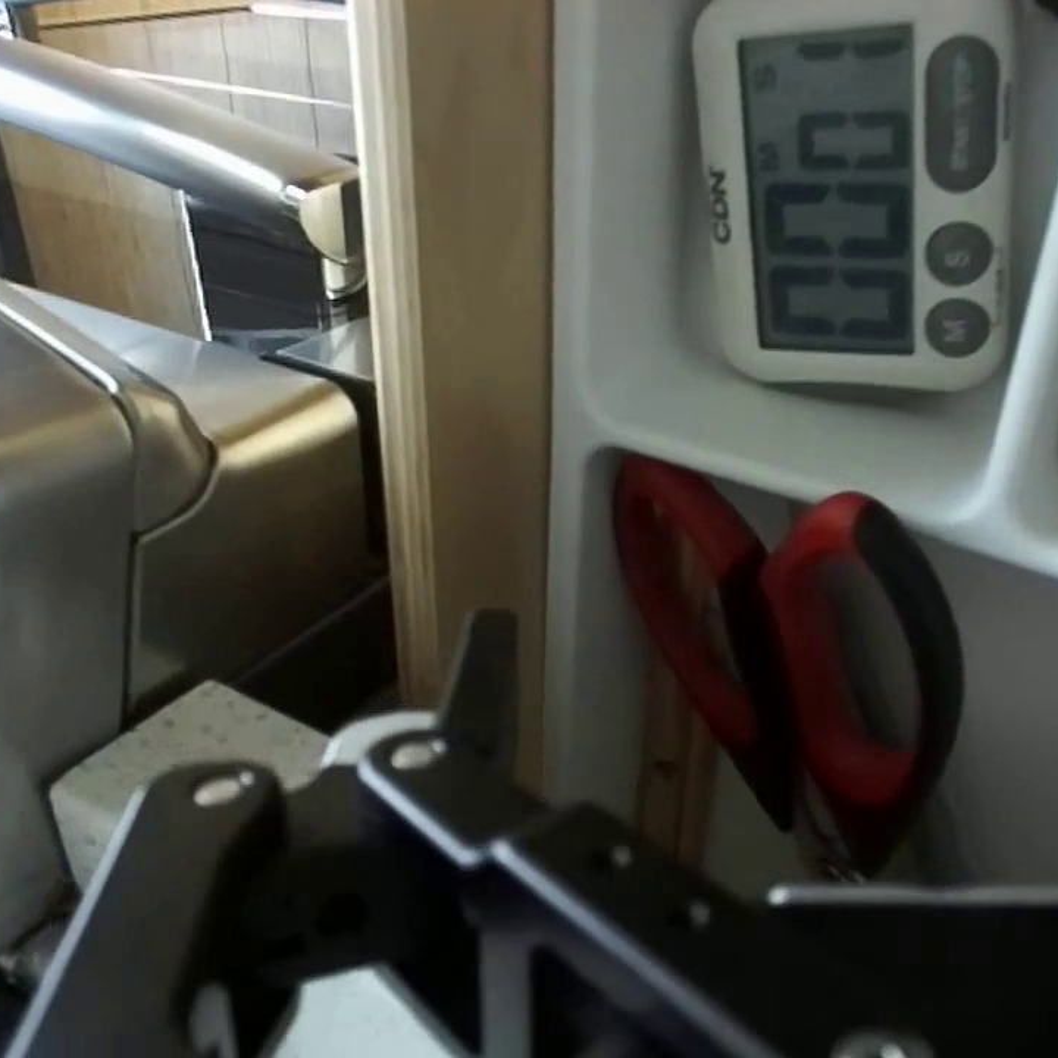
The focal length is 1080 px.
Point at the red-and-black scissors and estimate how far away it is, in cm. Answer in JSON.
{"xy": [778, 703], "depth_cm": 25.6}
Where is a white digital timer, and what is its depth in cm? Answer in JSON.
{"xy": [850, 85], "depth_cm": 20.8}
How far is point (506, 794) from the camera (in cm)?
10.7
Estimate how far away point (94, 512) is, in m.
0.197
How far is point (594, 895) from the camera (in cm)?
8.7
